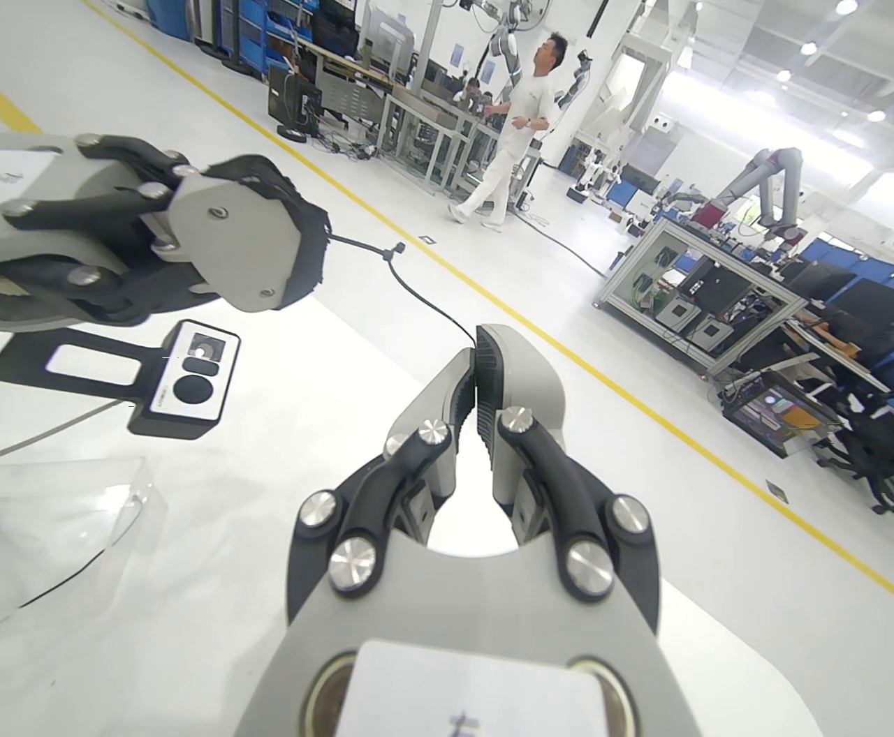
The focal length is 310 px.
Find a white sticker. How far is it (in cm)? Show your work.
Position in the image: (411, 689)
Endpoints: (348, 688), (600, 688)
Size in pixels = 600 - 348 = 252 px
Physical size ≈ 3.4 cm
Depth = focal length · physical size / size in pixels = 310 · 3.4 / 252 = 4.2 cm
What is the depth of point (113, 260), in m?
0.108
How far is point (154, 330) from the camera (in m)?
0.371
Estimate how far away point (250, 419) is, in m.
0.341
